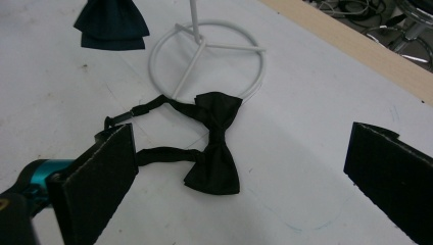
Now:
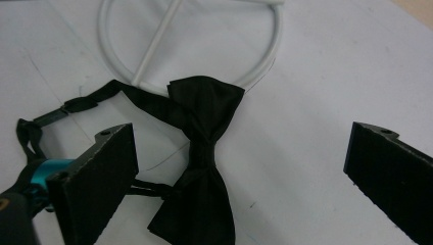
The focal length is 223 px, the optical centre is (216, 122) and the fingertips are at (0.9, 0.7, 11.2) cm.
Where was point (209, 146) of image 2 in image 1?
[221, 130]
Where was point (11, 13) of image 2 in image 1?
[95, 61]
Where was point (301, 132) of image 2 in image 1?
[281, 126]
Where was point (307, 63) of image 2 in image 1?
[283, 85]
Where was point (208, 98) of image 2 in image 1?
[220, 104]
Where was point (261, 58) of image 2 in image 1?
[253, 83]
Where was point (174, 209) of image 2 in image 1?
[200, 167]
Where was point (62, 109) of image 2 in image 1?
[130, 112]
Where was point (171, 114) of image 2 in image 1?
[197, 114]
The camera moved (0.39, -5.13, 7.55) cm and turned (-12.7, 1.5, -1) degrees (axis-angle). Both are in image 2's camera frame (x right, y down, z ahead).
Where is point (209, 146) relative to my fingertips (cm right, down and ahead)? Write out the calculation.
Match in image 1: (221, 130)
Lens distortion: small
Without the rotation = (221, 130) rotated by (12.7, -1.5, 1) degrees = (215, 80)
Shift in y = 80 − 146 = -66 px
Pixels from centre = 80 − 122 = -42 px
Depth = (focal length × move down − pixels from centre × move ahead) ÷ shift = (223 × (-5.13) − (-42) × 7.55) ÷ (-66) = (-1143.99 − (-317.1)) ÷ (-66) = -826.89 ÷ (-66) = 12.5 cm
Right of the camera = (x − centre x) × depth ÷ focal length = (209 − 216) × 12.5 ÷ 223 = -0.4 cm
Down from the camera = (y − centre y) × depth ÷ focal length = (146 − 122) × 12.5 ÷ 223 = 1.3 cm
Offset = (right, down, depth) − fingertips = (-0.4, 1.3, 12.5) − (0.9, 0.7, 11.2) = (-1.3, 0.6, 1.3) cm
Would the fingertips close on that exact spot? maybe
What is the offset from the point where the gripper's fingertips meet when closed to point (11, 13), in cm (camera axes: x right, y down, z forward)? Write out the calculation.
Match in image 1: (95, 61)
Lens distortion: small
Without the rotation = (95, 61) rotated by (12.7, -1.5, 1) degrees = (77, -1)
Shift in x = 77 − 11 = 66 px
Pixels from centre = 77 − 216 = -139 px
Depth = (focal length × move right − pixels from centre × move ahead) ÷ shift = (223 × 0.39 − (-139) × 7.55) ÷ 66 = (86.97 − (-1049.45)) ÷ 66 = 1136.42 ÷ 66 = 17.2 cm
Right of the camera = (x − centre x) × depth ÷ focal length = (11 − 216) × 17.2 ÷ 223 = -15.8 cm
Down from the camera = (y − centre y) × depth ÷ focal length = (13 − 122) × 17.2 ÷ 223 = -8.4 cm
Offset = (right, down, depth) − fingertips = (-15.8, -8.4, 17.2) − (0.9, 0.7, 11.2) = (-16.7, -9.1, 6.0) cm
Would the fingertips close on that exact spot? no
